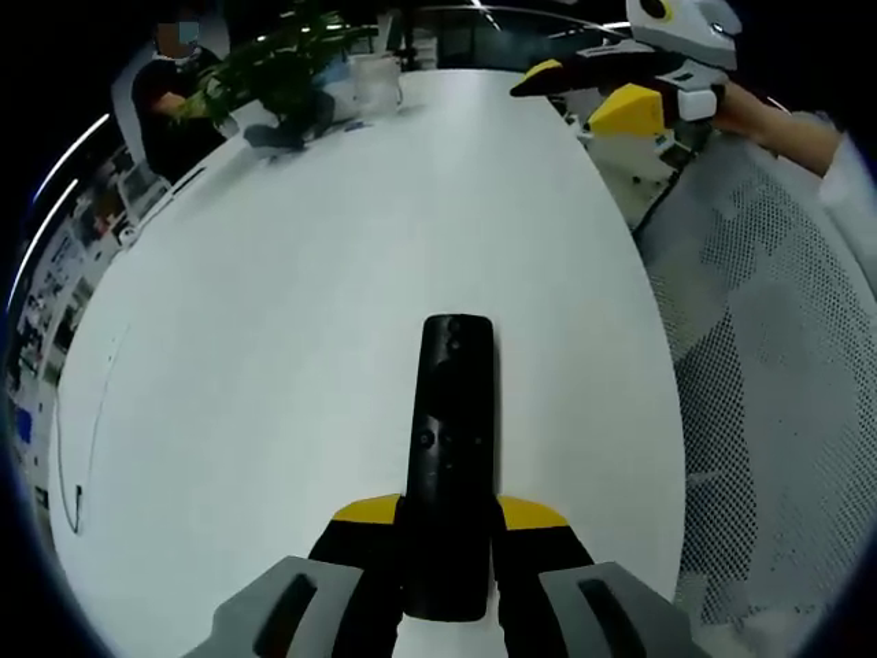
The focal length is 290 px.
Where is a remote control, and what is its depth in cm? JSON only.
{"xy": [451, 453], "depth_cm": 11.1}
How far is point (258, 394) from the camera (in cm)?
14.8
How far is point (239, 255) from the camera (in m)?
0.213
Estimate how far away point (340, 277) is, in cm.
18.8
